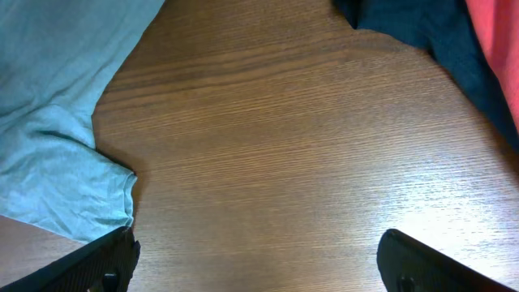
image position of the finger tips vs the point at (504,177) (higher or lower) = lower
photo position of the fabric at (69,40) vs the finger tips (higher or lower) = higher
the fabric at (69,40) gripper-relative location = 7.6 inches to the left, 2.3 inches up and 8.4 inches forward
